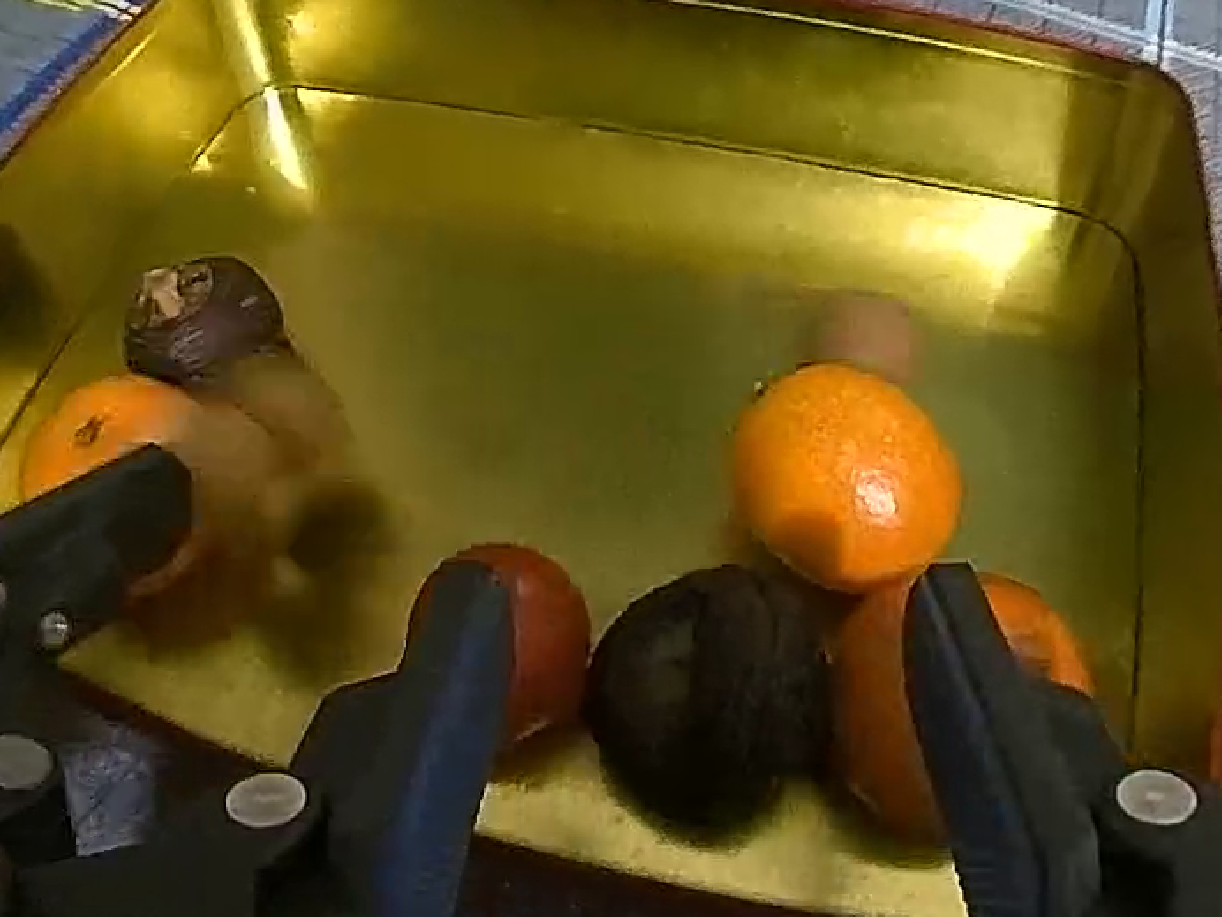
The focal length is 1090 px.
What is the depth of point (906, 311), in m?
0.23
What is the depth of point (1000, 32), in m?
0.22
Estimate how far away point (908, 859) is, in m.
0.16
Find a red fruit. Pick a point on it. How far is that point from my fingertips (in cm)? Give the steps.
Where the fingertips would meet: at (714, 612), depth ~ 12.9 cm
Red fruit: at (550, 608), depth ~ 15.8 cm
Forward = object depth - fingertip depth = 15.8 - 12.9 = 2.9 cm
Right of the fingertips ~ -2.5 cm
Down from the fingertips ~ 0.8 cm
Total distance = sqrt(forward**2 + right**2 + down**2) = sqrt(2.9**2 + (-2.5)**2 + 0.8**2) = 3.9 cm
